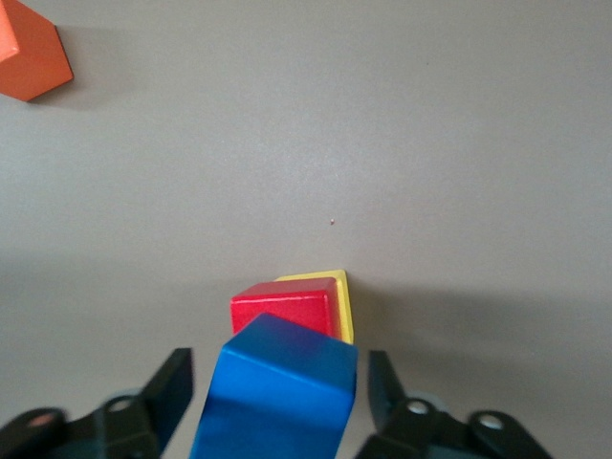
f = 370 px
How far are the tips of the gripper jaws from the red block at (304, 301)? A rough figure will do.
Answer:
Approximately 3 centimetres.
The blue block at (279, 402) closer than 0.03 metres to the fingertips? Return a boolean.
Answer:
False
